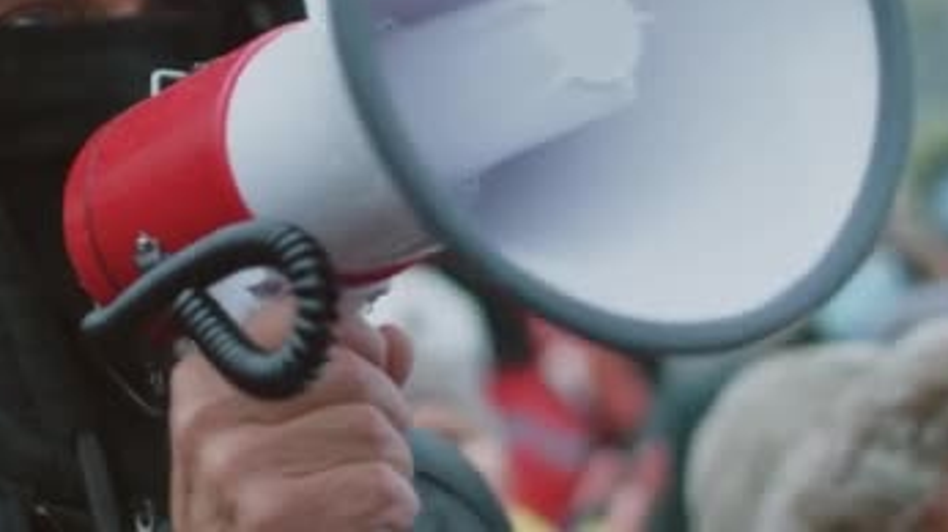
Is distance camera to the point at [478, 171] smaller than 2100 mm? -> yes
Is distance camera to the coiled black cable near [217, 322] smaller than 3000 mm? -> yes
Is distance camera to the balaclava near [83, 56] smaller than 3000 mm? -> yes
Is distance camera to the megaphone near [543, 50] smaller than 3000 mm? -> yes
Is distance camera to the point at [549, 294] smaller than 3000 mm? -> yes
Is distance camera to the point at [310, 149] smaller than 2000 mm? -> yes
